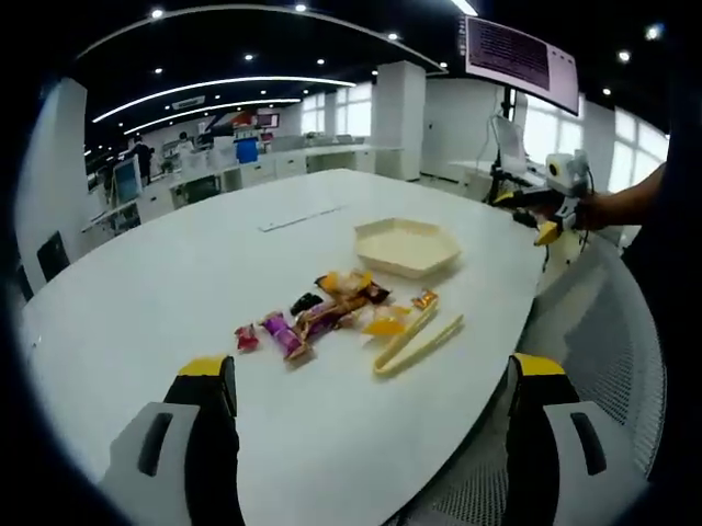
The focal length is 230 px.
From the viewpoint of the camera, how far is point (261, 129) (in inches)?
167.08

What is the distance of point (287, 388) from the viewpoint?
21.1cm

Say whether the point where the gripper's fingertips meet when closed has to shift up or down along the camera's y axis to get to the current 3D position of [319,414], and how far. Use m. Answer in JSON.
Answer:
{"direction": "down", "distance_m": 0.103}

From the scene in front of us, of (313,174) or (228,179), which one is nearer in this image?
(313,174)

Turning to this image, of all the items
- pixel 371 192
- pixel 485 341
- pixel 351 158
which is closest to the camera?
pixel 485 341

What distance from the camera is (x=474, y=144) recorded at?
3.94m

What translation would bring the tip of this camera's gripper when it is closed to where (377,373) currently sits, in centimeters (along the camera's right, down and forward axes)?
(1.2, 7.5, 11.0)

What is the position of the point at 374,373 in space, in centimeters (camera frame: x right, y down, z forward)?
(0.6, 12.6, 23.6)

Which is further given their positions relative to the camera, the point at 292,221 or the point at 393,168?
the point at 393,168

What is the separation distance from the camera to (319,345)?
0.874 feet

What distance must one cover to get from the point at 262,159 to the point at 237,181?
370mm

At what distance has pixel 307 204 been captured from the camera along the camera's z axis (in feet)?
2.41

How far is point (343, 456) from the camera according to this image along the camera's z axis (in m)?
0.15

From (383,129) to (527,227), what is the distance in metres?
4.32

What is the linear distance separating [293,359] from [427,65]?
207.04 inches

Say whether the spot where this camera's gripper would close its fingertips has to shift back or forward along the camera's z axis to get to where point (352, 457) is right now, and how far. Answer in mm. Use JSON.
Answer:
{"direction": "forward", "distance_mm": 26}

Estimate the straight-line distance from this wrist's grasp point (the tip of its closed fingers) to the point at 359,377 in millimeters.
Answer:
133

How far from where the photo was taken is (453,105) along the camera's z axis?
3.85 meters

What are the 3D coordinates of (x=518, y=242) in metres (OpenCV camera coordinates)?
(0.406, -0.046, 0.537)

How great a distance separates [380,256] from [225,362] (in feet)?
1.23

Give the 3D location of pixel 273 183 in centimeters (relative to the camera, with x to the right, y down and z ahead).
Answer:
(-47.2, -37.6, 103.9)

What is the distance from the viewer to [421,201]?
80.2cm

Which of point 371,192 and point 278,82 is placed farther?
point 278,82

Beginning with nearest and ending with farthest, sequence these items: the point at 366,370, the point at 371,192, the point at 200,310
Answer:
the point at 366,370
the point at 200,310
the point at 371,192

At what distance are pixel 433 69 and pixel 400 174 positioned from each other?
8.448 ft

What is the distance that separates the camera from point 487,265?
0.44 m

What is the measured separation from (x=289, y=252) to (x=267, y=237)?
0.11 metres
